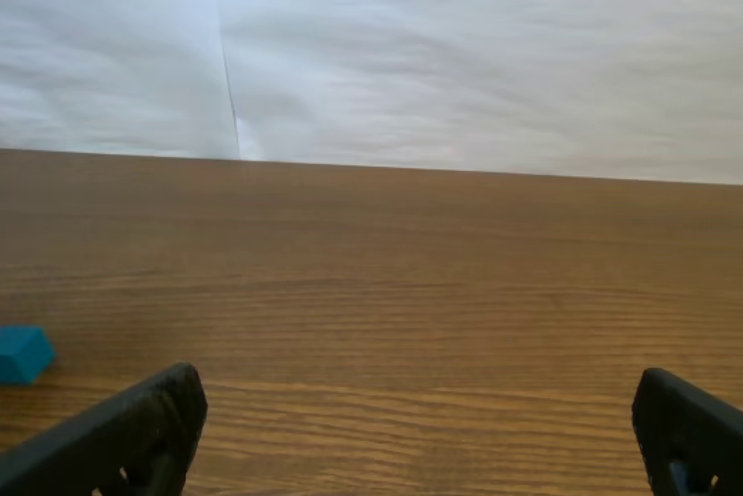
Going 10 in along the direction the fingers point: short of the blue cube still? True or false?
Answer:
False.
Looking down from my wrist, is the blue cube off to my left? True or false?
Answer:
True.
